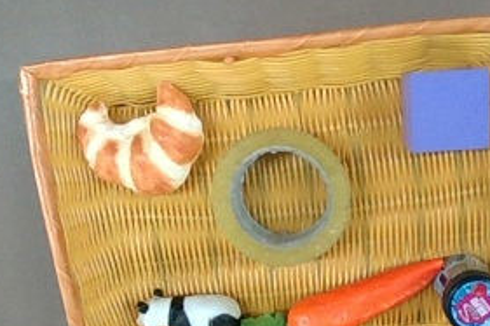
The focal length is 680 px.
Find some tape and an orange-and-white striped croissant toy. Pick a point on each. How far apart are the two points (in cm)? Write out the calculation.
Tape: at (274, 250), depth ≈ 54.8 cm
Orange-and-white striped croissant toy: at (147, 154), depth ≈ 53.4 cm
Difference in the image plane ≈ 12.5 cm
Depth difference = 54.8 − 53.4 = 1.4 cm
Total distance = √(difference in the image plane² + depth difference²) = √(12.5² + 1.4²) = 12.6 cm
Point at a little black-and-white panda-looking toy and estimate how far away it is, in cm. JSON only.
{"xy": [192, 316], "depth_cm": 57.7}
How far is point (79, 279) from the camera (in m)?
0.554
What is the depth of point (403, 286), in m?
0.576
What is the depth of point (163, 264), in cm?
59.9
